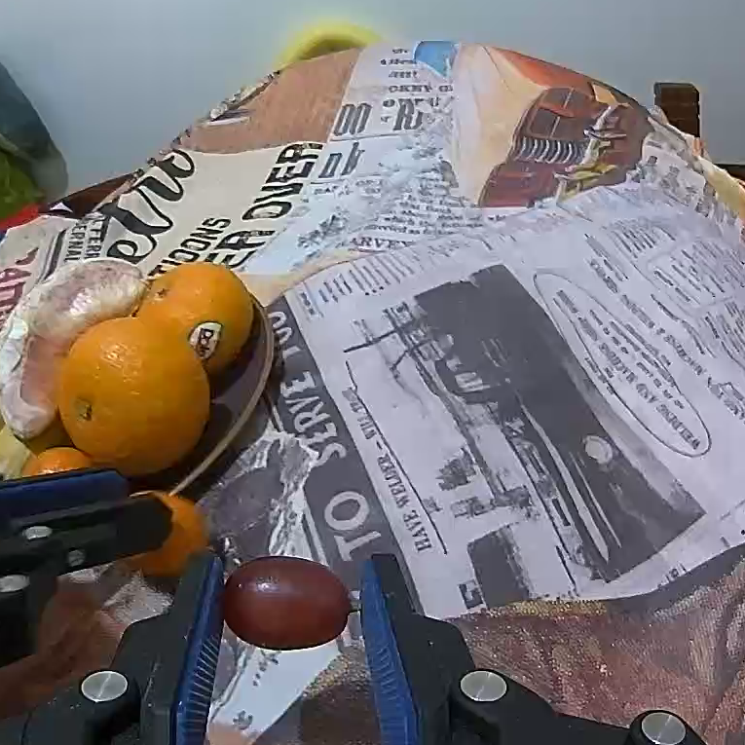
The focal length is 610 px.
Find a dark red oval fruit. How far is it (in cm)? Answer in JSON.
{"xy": [286, 603], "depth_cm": 11.9}
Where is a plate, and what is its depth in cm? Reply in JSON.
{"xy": [260, 376], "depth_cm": 26.6}
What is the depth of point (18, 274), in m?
0.469
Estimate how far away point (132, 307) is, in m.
0.281
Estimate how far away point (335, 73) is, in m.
0.574
